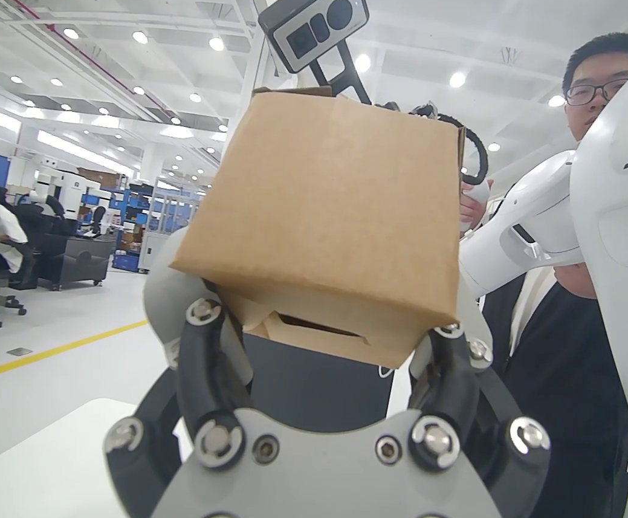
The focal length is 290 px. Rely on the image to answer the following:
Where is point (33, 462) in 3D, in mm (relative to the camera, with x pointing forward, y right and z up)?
(462, -464, -336)

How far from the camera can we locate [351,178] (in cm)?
9.1

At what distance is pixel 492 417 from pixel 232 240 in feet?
0.289

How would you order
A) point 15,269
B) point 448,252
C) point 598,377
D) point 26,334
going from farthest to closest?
point 15,269, point 26,334, point 598,377, point 448,252

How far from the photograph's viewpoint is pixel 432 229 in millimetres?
86

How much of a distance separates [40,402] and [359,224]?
2.281m

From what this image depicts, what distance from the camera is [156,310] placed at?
0.088m

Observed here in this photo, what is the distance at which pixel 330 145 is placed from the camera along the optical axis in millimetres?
96

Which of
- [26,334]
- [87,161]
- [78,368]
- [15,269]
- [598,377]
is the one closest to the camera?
[598,377]

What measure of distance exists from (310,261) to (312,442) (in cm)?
4.3

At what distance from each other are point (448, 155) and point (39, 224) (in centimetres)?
465.0

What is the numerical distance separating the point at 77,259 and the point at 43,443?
14.263 feet

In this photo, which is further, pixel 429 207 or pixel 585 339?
pixel 585 339

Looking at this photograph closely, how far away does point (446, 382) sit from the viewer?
7.5 cm

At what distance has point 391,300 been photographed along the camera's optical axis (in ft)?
0.254

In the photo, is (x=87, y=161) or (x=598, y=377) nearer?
(x=598, y=377)

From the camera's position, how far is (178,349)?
0.285 feet

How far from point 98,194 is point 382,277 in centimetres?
526.6

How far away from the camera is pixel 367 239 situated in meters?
0.084

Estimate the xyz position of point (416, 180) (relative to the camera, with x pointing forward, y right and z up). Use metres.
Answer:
(0.093, 0.034, 0.026)

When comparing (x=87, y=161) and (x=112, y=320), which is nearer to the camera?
(x=112, y=320)

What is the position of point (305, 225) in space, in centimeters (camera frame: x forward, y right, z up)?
(8.5, -0.2, 1.0)

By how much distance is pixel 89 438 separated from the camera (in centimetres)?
54.9
